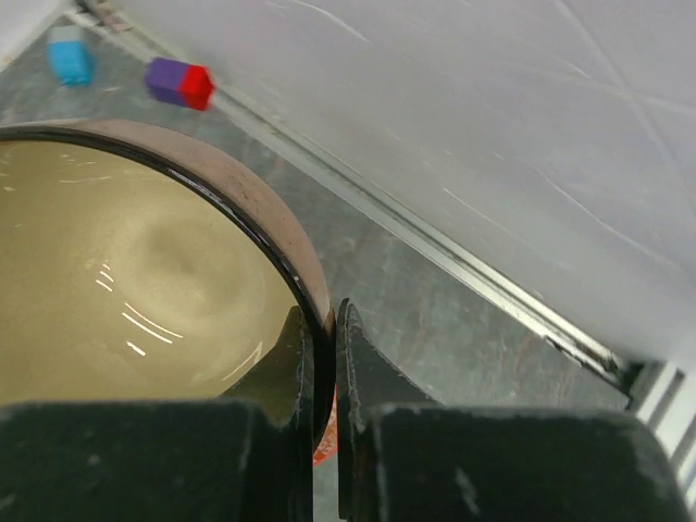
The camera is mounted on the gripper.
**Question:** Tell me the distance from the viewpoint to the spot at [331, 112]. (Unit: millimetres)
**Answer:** 421mm

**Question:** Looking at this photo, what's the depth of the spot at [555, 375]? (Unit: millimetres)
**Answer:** 418mm

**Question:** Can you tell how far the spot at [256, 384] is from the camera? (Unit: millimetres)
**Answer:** 84mm

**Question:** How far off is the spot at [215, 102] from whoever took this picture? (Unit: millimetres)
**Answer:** 489mm

